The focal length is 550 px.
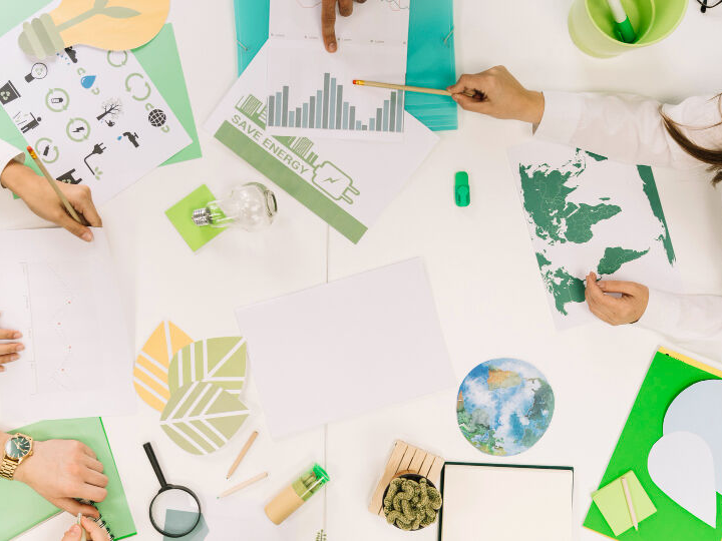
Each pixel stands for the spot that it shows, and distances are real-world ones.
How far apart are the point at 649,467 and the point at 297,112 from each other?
3.35ft

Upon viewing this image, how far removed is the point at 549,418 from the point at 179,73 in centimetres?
103

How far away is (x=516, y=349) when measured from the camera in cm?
113

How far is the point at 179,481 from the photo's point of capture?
3.55 ft

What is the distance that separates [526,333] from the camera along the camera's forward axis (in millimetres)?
1132

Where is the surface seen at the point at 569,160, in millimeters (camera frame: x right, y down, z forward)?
(422, -224, 1136)

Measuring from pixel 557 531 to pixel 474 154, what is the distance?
78 cm

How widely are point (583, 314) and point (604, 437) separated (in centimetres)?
26

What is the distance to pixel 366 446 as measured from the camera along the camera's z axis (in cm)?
111

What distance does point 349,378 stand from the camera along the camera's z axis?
1101 millimetres

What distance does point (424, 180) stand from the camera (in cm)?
112

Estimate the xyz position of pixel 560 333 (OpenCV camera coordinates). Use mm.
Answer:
(405, 128, 1138)

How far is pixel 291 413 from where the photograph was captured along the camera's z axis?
109 centimetres

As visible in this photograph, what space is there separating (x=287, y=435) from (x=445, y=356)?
0.36 metres

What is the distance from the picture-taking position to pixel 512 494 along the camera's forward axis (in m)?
1.13

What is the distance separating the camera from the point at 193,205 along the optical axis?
108 centimetres

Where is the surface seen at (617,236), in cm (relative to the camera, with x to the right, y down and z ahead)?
(52, -7, 113)

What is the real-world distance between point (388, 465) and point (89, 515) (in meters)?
0.60
